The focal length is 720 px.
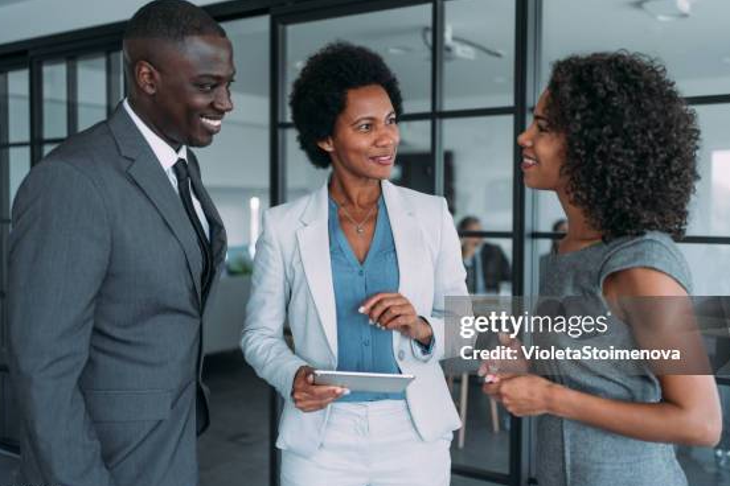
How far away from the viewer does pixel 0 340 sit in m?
4.19

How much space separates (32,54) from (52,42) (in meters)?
0.20

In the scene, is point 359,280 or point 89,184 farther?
point 359,280

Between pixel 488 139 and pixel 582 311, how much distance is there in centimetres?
845

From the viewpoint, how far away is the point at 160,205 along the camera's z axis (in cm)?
128

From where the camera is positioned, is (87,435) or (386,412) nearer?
(87,435)

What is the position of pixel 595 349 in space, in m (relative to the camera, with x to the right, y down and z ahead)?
(0.37, 0.17, 1.15)

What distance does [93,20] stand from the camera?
3.54 meters

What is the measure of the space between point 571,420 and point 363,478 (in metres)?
0.63

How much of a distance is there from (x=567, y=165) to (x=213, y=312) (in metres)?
5.40

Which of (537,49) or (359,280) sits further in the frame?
(537,49)

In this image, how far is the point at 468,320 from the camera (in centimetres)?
183

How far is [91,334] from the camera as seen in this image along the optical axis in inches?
49.1

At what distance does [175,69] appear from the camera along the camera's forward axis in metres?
1.28

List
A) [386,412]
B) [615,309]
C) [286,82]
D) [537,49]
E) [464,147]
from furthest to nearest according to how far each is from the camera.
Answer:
[464,147]
[286,82]
[537,49]
[386,412]
[615,309]

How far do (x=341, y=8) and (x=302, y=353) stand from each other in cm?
144

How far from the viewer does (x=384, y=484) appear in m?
1.66

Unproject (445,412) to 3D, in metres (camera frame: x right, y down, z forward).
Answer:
(0.19, 0.40, 1.71)

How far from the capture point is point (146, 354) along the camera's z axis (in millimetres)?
1274

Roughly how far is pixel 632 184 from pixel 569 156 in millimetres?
120

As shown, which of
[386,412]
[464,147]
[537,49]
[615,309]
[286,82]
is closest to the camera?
[615,309]

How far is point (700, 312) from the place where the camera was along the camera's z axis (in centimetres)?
214

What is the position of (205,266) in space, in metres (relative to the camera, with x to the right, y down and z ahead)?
(-0.30, 0.04, 1.39)
